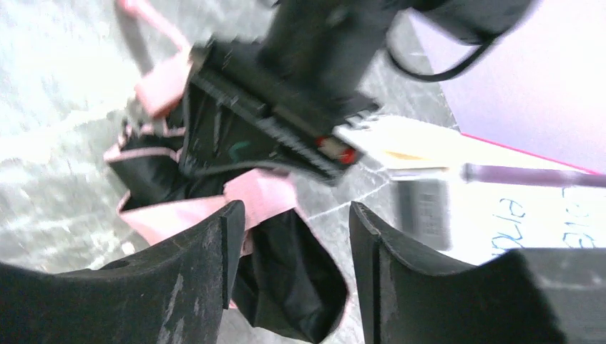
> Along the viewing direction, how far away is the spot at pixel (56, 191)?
18.2 centimetres
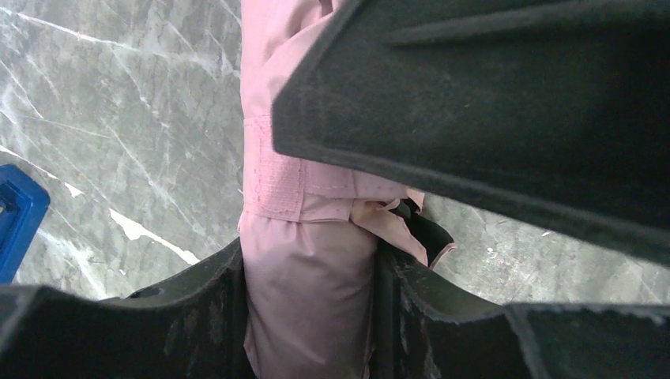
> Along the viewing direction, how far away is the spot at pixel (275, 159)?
9.3 centimetres
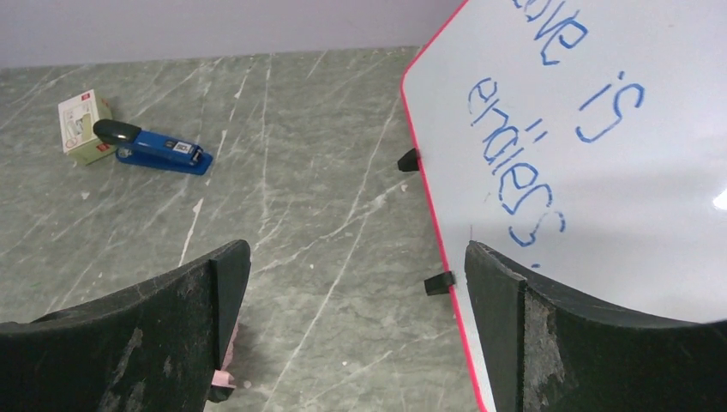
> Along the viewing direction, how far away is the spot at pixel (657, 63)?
23.8 centimetres
